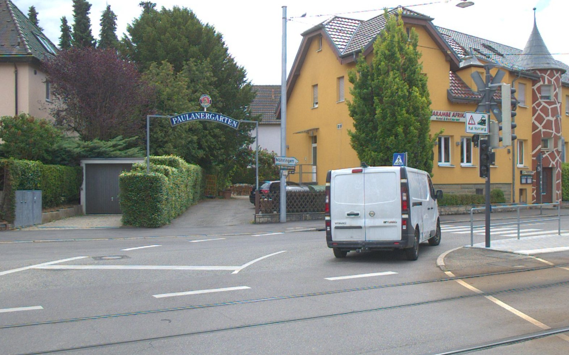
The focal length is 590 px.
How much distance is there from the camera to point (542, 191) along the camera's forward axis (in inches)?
1244

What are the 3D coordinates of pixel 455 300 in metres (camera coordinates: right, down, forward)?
(2.30, 1.58, 7.81)

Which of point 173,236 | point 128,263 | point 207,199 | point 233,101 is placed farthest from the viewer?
point 233,101

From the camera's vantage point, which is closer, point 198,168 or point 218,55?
point 198,168

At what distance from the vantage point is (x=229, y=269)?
450 inches

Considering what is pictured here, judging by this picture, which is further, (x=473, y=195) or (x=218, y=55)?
(x=218, y=55)

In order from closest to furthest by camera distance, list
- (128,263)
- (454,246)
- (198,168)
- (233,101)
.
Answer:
(128,263) < (454,246) < (198,168) < (233,101)

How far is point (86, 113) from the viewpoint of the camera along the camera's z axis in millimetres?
29684

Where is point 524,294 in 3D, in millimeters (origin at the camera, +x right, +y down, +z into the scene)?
(3378, 1576, 8204)

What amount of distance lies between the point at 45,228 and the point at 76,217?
392cm

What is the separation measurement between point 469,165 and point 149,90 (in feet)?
59.5

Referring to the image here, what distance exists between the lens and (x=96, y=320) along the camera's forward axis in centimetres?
696

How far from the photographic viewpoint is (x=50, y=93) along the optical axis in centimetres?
3342

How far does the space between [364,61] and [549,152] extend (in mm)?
14488

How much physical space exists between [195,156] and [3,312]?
95.9 ft

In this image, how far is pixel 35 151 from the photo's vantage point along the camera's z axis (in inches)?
915

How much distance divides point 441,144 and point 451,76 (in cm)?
398

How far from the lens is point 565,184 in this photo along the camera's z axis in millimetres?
36901

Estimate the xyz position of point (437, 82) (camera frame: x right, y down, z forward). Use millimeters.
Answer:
(8295, -4883, 31594)

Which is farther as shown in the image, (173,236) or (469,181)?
(469,181)

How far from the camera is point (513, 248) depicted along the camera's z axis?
538 inches

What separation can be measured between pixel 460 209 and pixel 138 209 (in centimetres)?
1722

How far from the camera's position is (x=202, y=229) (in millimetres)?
21689
